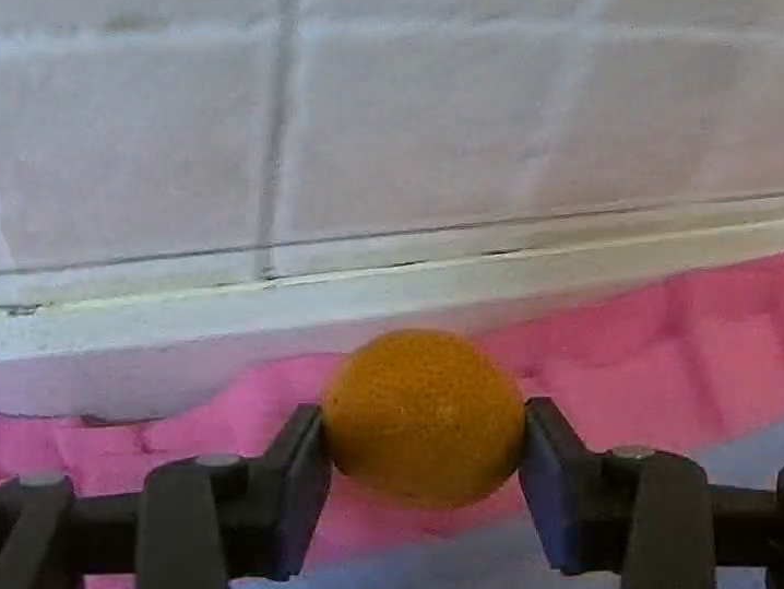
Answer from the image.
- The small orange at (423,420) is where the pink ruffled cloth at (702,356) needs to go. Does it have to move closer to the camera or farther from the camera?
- Closer.
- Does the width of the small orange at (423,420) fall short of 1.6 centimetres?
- No.
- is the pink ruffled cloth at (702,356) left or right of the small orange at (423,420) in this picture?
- Right.
